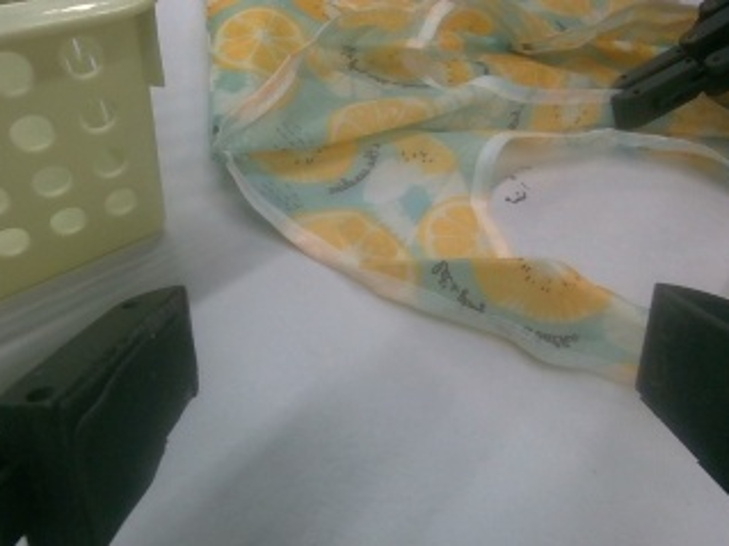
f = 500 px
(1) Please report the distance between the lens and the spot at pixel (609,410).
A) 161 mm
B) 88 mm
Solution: A)
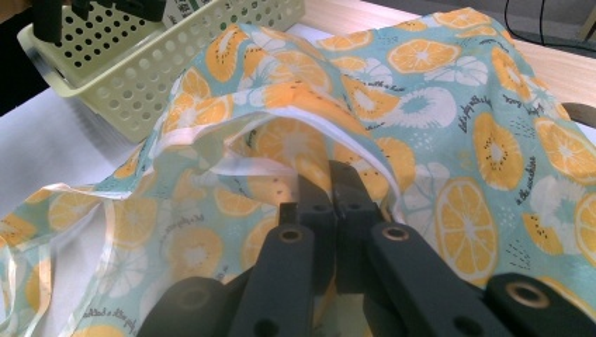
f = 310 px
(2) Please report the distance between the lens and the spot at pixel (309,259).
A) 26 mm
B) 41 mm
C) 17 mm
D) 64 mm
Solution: D)
